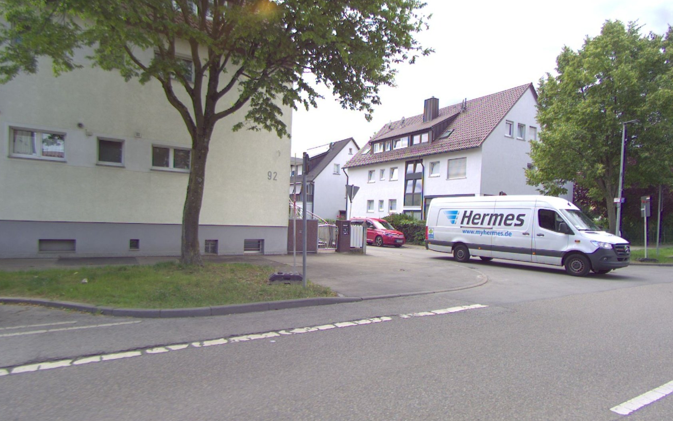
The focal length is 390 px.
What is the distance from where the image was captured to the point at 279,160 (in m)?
14.6

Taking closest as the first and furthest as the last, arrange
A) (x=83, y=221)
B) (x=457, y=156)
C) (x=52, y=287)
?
1. (x=52, y=287)
2. (x=83, y=221)
3. (x=457, y=156)

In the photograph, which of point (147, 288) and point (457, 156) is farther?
point (457, 156)

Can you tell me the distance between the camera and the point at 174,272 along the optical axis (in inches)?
337

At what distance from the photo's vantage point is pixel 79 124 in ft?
36.5

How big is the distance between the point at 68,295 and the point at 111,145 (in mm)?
8083

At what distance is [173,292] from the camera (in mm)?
7243

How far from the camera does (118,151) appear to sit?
11.9m

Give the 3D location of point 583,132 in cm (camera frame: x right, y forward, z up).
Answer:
(1203, 1969, 364)

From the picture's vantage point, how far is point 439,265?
43.4ft

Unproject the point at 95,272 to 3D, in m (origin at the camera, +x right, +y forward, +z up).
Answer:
(-5.15, 8.13, -1.27)

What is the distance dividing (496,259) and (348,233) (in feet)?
20.1

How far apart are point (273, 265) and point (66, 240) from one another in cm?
625

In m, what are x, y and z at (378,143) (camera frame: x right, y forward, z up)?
(4.01, 38.41, 6.25)

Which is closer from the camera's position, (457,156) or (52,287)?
(52,287)

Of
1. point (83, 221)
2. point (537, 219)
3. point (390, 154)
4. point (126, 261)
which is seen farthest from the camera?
point (390, 154)

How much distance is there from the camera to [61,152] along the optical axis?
36.5 feet

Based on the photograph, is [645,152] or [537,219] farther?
[645,152]

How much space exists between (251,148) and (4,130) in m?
6.91

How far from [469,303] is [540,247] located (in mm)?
7530

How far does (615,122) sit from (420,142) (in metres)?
15.7

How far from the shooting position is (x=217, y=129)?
13324 mm

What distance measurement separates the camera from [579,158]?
1925 centimetres
